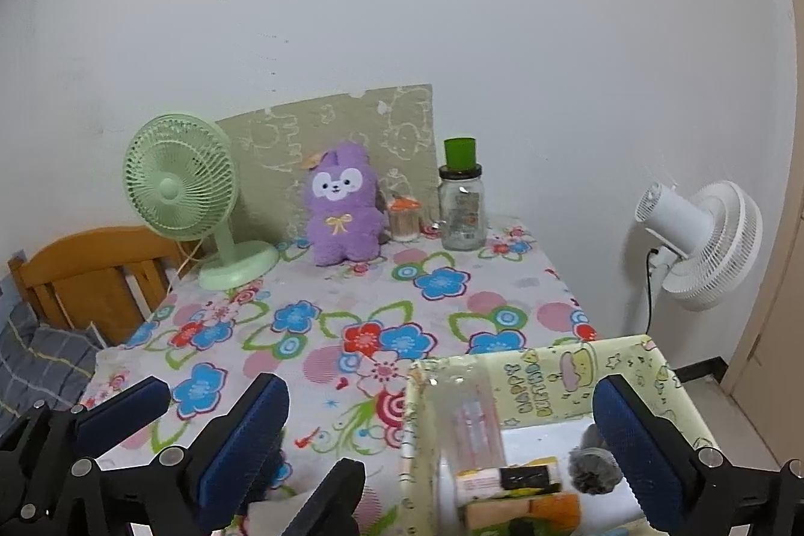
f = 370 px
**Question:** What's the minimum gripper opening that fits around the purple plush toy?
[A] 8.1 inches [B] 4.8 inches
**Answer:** B

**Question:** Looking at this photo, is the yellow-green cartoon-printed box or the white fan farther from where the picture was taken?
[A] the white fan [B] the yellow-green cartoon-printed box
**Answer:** A

